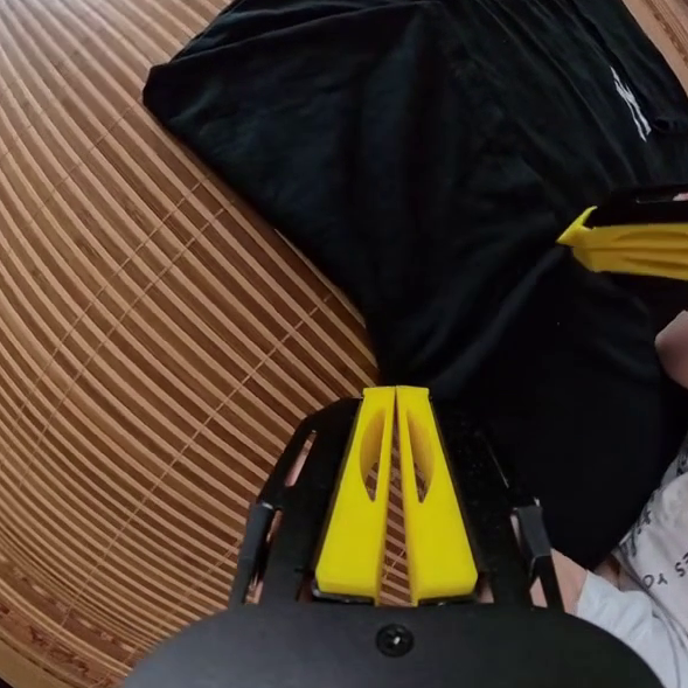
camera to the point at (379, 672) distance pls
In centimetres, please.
It's 3 cm away.
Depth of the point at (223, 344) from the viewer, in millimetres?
About 214 mm from the camera.
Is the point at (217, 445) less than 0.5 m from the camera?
yes
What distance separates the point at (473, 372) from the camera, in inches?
It's roughly 10 in from the lens.
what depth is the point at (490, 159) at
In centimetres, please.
Approximately 23 cm.
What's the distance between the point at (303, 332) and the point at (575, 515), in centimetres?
That's roughly 40 cm.
